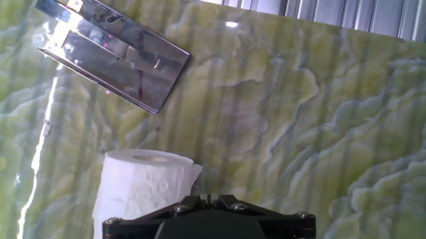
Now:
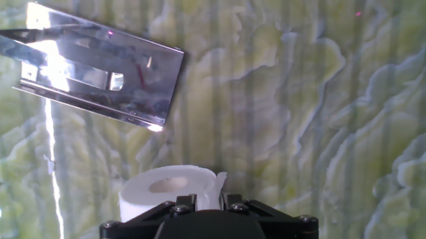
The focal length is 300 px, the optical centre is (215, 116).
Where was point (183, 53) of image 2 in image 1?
[188, 56]
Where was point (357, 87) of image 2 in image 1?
[325, 114]
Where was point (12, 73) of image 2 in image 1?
[40, 41]
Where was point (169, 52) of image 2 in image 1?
[178, 52]
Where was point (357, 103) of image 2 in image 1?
[324, 127]
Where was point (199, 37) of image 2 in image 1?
[204, 46]
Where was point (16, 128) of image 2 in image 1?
[27, 89]
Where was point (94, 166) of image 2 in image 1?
[85, 137]
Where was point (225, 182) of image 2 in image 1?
[199, 176]
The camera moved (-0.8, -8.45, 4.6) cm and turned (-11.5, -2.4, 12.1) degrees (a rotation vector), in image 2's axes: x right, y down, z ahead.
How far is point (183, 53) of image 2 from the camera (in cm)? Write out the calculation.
In image 1: (188, 56)
Lens distortion: small
With the camera's turn undone = (188, 56) rotated by (11.5, 2.4, -12.1) degrees = (180, -3)
Disparity in y = -3 - 53 = -56 px
Pixels from centre = -3 - 116 = -119 px
Depth = (focal length * move down - pixels from centre * move ahead) / disparity = (300 * (-8.45) - (-119) * 4.6) / (-56) = (-2535 - (-547.4)) / (-56) = -1987.6 / (-56) = 35.5 cm
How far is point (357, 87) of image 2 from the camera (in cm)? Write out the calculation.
In image 1: (325, 114)
Lens distortion: small
With the camera's turn undone = (325, 114) rotated by (11.5, 2.4, -12.1) degrees = (333, 27)
Disparity in y = 27 - 87 = -60 px
Pixels from centre = 27 - 116 = -89 px
Depth = (focal length * move down - pixels from centre * move ahead) / disparity = (300 * (-8.45) - (-89) * 4.6) / (-60) = (-2535 - (-409.4)) / (-60) = -2125.6 / (-60) = 35.4 cm
